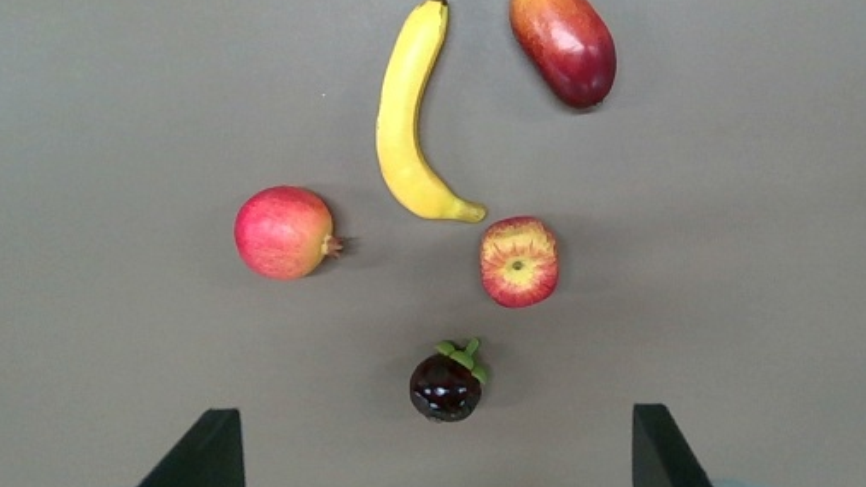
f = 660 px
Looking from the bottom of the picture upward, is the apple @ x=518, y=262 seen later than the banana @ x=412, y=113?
No.

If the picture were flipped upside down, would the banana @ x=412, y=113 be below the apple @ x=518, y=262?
Yes.

